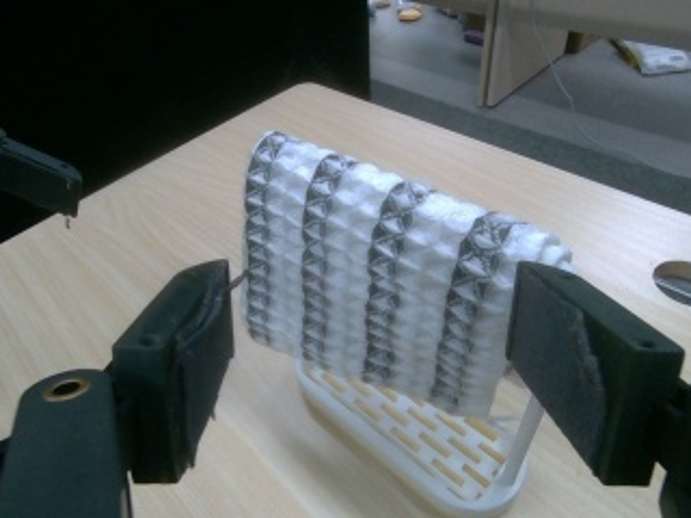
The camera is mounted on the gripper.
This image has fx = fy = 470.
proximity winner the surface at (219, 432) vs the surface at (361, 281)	the surface at (361, 281)
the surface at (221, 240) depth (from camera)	46.5 centimeters
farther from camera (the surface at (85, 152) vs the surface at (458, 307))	the surface at (85, 152)
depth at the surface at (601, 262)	40.3 centimeters
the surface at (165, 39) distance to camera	115.2 centimeters
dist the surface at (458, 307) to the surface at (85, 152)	118.0 centimeters
